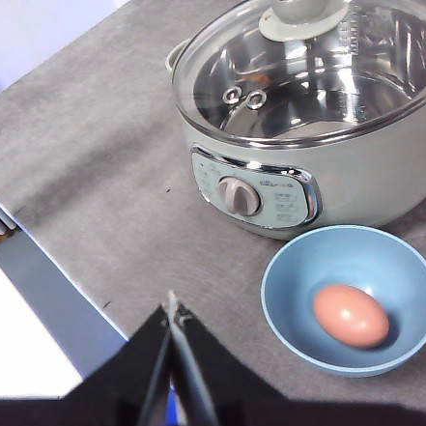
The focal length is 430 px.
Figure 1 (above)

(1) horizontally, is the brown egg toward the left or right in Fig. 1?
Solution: right
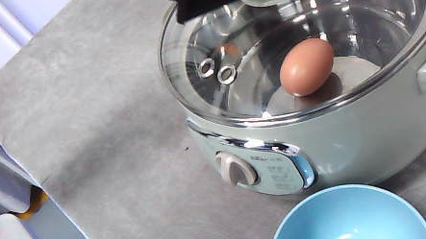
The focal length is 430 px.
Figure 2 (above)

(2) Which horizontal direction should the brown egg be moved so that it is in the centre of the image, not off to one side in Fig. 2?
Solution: left
